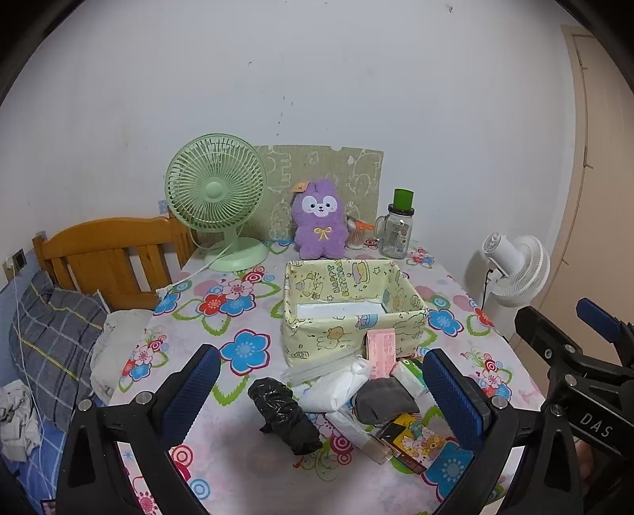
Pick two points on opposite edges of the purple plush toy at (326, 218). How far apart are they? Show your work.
Actual size ~ 12.5 cm
Edge pixels: (296, 222), (343, 217)
Apparent size = sqrt((343 - 296)**2 + (222 - 217)**2) = 47 px
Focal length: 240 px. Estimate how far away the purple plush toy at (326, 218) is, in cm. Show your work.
Distance from the camera = focal length * actual size / apparent size = 240 * 12.5 / 47 = 63.8 cm
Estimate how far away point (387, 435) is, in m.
0.229
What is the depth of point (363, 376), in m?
0.275
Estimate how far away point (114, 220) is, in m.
0.576
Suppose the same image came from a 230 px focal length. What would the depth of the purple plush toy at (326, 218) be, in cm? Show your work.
Distance from the camera = focal length * actual size / apparent size = 230 * 12.5 / 47 = 61.2 cm
